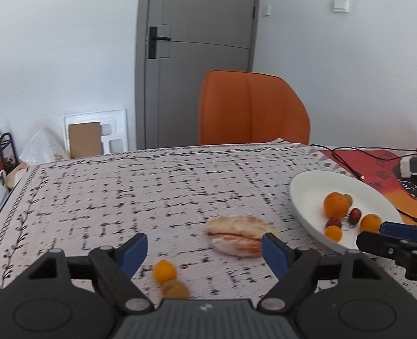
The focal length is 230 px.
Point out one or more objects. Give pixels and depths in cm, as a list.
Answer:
- black-and-white patterned cloth (146, 198): 33.0 cm
- peeled citrus (239, 236): 26.4 cm
- orange chair (251, 108): 83.8 cm
- brownish fruit (175, 290): 18.4 cm

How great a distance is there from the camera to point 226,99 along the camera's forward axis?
0.75m

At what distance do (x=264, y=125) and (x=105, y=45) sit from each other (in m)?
1.20

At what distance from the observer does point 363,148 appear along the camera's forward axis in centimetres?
67.3

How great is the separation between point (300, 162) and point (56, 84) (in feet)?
5.19

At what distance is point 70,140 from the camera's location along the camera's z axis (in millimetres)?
1420

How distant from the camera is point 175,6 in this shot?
130.1 cm

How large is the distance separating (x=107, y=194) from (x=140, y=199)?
0.182 ft

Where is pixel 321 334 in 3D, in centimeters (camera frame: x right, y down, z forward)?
(2.9, 4.1, 4.2)

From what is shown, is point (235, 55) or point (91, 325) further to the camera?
point (235, 55)

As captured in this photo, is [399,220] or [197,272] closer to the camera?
[197,272]

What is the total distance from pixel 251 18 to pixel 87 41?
1.21 metres

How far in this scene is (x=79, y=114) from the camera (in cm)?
141.3

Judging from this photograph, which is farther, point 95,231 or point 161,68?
point 161,68

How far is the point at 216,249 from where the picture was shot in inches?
10.00

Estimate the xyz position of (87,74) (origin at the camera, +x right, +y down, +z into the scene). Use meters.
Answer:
(-0.816, -0.659, 1.326)

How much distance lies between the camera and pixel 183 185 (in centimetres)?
36.8

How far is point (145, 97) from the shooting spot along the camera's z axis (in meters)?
1.54
